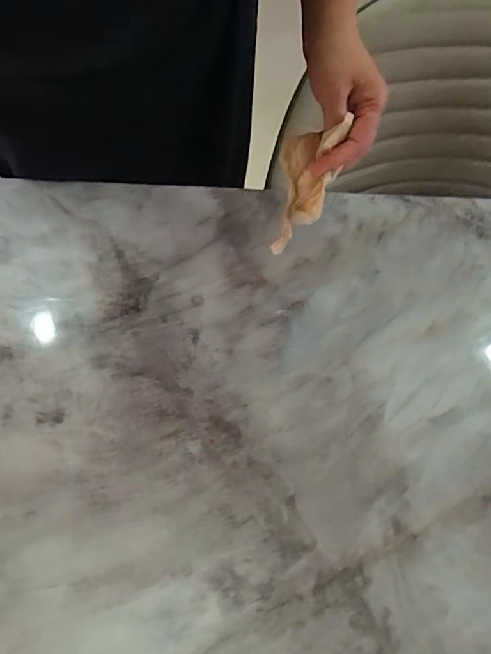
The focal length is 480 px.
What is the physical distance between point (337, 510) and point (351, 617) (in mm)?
87

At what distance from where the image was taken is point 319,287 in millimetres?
562

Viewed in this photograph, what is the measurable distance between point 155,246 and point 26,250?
154 mm

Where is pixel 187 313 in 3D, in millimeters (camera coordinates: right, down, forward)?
(-65, -15, 537)

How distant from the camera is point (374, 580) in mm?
430

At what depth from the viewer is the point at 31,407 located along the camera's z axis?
0.486 metres

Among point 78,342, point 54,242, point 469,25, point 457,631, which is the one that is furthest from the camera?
point 469,25

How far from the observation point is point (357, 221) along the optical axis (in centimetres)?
60.3

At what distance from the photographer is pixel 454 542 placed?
1.462 feet

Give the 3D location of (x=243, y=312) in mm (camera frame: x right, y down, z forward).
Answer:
(-2, -16, 541)

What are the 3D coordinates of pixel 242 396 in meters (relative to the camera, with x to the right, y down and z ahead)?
(-0.003, 0.072, 0.496)

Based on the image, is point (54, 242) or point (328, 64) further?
point (54, 242)

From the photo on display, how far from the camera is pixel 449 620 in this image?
1.369 ft

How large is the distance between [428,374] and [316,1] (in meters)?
0.375

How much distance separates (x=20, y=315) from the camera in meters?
0.530

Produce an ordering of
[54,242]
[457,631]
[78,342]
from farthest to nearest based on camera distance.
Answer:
[54,242]
[78,342]
[457,631]

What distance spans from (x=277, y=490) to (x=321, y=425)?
7.9cm

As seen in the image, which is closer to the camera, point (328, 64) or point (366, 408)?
point (328, 64)

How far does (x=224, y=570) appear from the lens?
1.403ft

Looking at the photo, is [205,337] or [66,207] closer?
[205,337]

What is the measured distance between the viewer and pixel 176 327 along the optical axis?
0.531 meters

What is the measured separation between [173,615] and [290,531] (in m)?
0.123

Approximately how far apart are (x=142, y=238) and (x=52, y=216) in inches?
4.61
